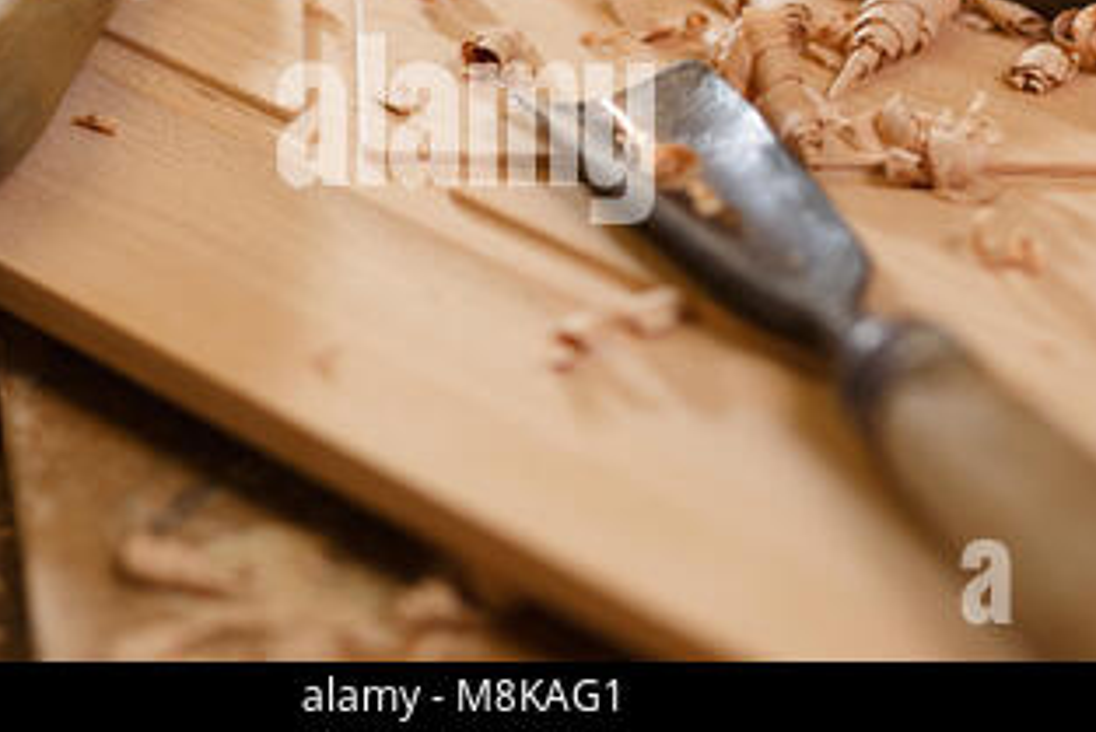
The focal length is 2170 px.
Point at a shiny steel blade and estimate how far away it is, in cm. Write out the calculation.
Position in the image: (761, 201)
Opposite edges: (639, 85), (845, 327)
Span in pixels = √((845 − 639)² + (327 − 85)²) = 318 px
Physical span ≈ 8.6 cm
Distance from the camera = focal length × physical span ÷ span in pixels = 2170 × 8.6 ÷ 318 = 58.7 cm
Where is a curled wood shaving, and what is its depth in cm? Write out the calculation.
Position in the image: (779, 75)
Opposite edges: (758, 5), (803, 159)
Span in pixels = √((803 − 758)² + (159 − 5)²) = 160 px
Physical span ≈ 4.9 cm
Distance from the camera = focal length × physical span ÷ span in pixels = 2170 × 4.9 ÷ 160 = 66.5 cm
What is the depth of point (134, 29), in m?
0.69
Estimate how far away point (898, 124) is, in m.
0.64
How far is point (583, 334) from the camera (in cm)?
58.2
